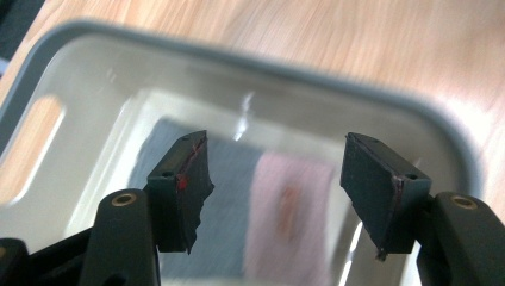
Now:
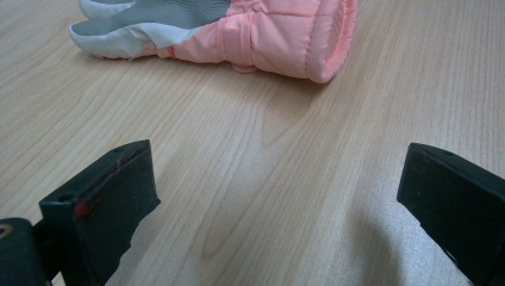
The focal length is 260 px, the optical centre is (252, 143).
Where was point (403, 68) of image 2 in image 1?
out of view
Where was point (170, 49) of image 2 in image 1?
out of view
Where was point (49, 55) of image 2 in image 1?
out of view
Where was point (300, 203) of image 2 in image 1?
out of view
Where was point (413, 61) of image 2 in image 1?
out of view
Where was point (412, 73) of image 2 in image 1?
out of view
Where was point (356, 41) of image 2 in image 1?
out of view
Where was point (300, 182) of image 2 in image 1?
out of view
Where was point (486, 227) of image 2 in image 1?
on the gripper
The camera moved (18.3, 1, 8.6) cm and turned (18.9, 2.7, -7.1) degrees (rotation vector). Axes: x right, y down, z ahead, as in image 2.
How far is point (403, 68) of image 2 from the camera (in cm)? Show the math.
Match in image 1: out of view, so can't triangulate
Depth by eye ≈ 15.2 cm
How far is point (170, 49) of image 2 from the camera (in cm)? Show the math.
Match in image 1: out of view, so can't triangulate
Depth by eye ≈ 17.0 cm
